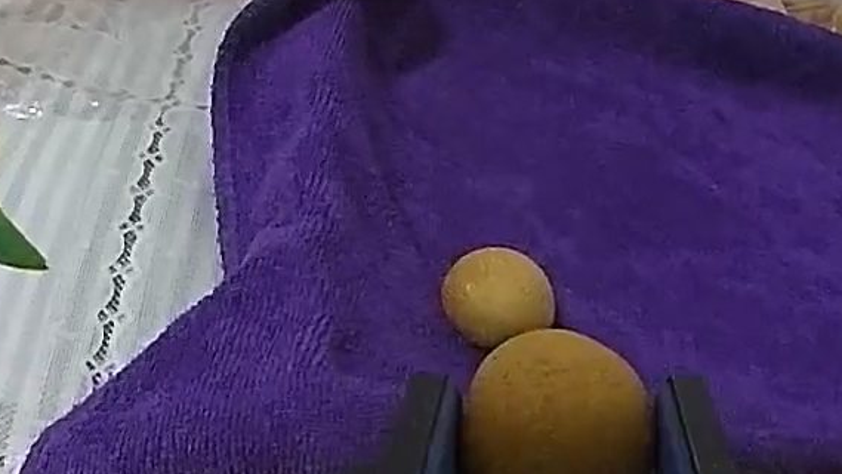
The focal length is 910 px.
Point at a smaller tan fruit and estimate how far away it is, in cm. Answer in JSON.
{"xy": [496, 292], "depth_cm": 19.6}
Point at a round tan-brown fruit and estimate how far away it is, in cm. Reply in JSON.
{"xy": [555, 428], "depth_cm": 11.1}
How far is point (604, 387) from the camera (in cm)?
11.5
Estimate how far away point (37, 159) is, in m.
0.204
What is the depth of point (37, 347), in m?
0.165
